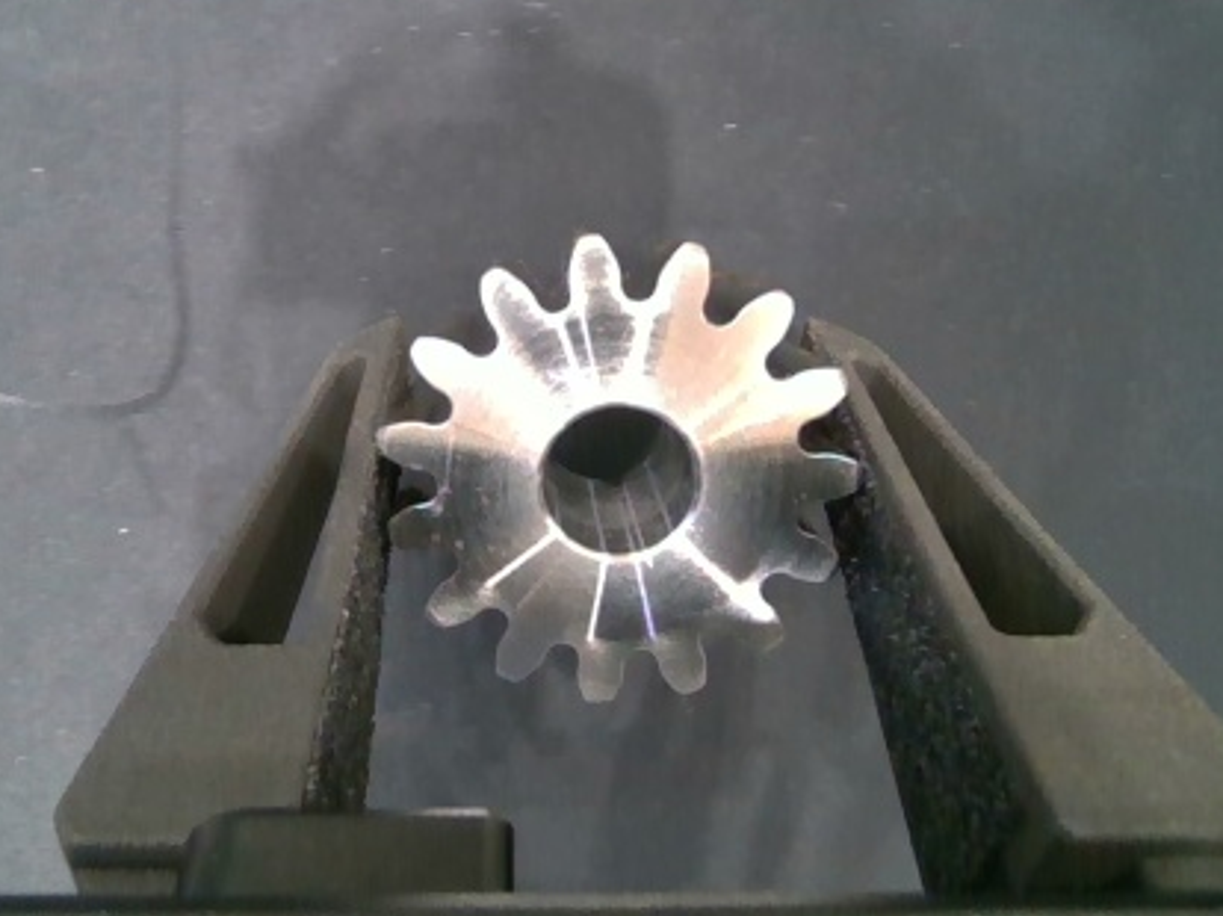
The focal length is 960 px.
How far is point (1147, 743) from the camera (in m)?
0.066
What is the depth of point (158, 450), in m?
0.144
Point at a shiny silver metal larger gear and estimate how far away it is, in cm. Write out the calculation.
Pixel: (601, 559)
Edges: (585, 237), (648, 652)
Span in the image = √((648 − 585)² + (652 − 237)²) = 420 px
Actual span ≈ 4.3 cm
Depth = focal length × actual span ÷ span in the image = 960 × 4.3 ÷ 420 = 9.8 cm
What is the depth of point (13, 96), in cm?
13.1
